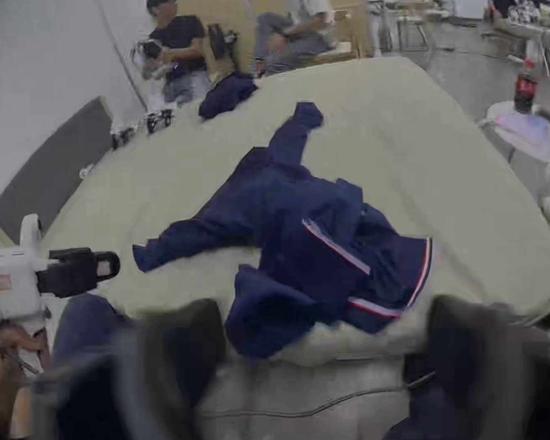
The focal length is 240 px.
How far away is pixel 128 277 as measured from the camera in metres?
0.47

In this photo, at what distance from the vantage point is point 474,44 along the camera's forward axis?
1981 mm

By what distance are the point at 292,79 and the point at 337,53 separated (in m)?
0.62

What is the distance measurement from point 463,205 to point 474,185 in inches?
2.13

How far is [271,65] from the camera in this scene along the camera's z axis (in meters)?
1.29

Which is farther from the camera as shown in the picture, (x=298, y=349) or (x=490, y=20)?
(x=490, y=20)

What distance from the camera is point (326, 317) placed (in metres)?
0.25

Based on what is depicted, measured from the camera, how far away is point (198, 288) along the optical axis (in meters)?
0.38

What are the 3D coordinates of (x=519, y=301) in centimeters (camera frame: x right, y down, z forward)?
(28.3, 11.3, 16.7)

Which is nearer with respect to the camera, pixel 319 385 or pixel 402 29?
pixel 319 385

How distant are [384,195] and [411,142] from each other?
0.16 m

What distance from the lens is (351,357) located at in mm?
249

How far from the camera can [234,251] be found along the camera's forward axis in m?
0.40

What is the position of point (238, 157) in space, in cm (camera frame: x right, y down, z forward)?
(-9.7, -15.9, 59.8)

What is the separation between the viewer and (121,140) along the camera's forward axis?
1.28m

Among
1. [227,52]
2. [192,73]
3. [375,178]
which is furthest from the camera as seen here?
[227,52]

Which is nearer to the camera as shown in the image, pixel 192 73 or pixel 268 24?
pixel 268 24

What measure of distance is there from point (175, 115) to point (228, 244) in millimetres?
1145

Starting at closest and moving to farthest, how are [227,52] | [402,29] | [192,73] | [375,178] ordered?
[375,178] → [192,73] → [227,52] → [402,29]

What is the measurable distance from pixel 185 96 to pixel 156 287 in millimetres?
1509

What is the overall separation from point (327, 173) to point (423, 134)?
23.5 centimetres

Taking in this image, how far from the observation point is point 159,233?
1.703ft

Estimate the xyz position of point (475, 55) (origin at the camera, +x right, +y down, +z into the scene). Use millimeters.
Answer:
(2425, -2060, 1682)
